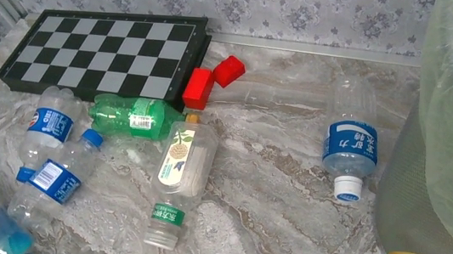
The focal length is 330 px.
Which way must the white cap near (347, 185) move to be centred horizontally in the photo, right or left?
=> left
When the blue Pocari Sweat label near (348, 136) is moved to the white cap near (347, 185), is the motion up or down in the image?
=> down
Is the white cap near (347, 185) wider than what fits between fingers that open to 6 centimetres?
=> nope
